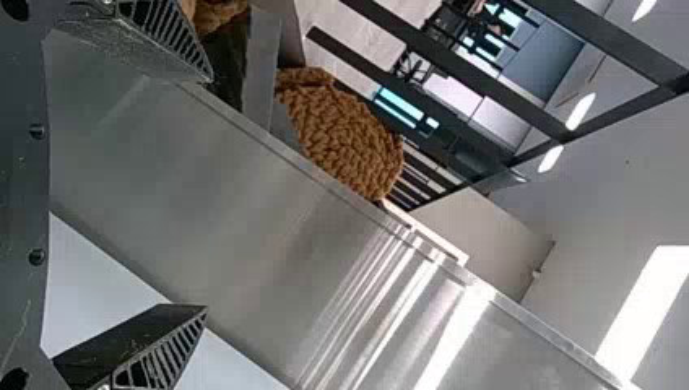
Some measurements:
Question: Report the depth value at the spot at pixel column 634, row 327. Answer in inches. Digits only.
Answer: 84.7

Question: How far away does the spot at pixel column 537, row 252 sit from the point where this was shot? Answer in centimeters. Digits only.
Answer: 338.4

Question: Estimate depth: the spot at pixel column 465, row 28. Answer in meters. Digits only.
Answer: 3.774

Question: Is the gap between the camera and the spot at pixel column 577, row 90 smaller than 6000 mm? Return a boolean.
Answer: True

